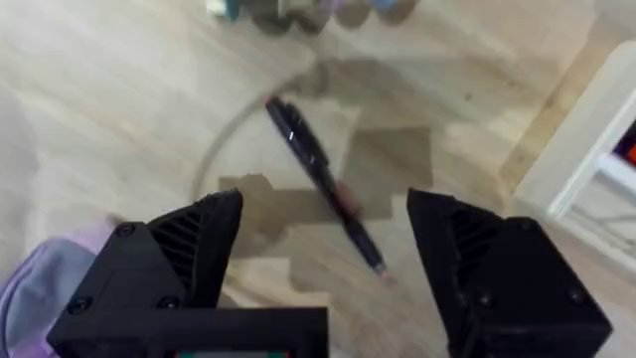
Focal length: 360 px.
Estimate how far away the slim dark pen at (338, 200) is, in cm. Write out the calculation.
Real span ≈ 14.3 cm
Edge pixels: (274, 97), (386, 276)
Span in pixels = √((386 − 274)² + (276 − 97)²) = 211 px
Depth = focal length × real span ÷ span in pixels = 360 × 14.3 ÷ 211 = 24.4 cm
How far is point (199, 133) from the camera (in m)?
0.24
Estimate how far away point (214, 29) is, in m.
0.23
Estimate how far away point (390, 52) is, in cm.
22.9
